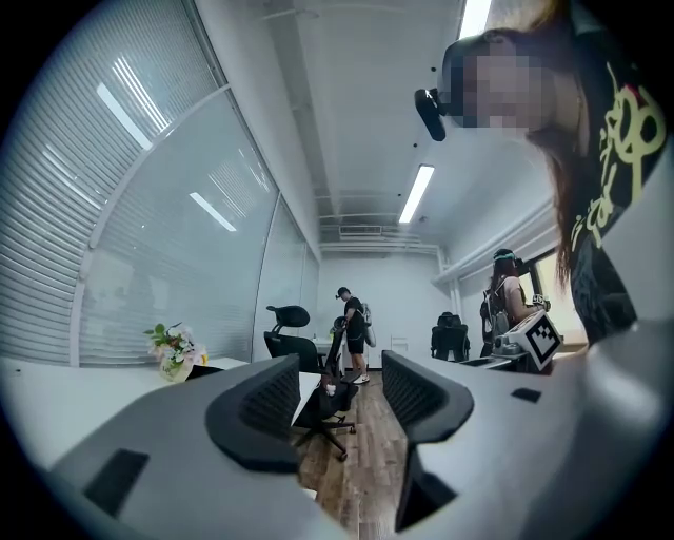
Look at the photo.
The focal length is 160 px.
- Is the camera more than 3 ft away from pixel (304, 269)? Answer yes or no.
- Yes
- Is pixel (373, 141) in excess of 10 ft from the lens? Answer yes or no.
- No
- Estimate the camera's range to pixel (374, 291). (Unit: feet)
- Roughly 11.3 ft
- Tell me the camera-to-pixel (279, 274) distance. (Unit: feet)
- Roughly 5.3 ft
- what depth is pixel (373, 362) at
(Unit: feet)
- Roughly 9.9 ft
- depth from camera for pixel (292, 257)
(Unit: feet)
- Roughly 6.6 ft
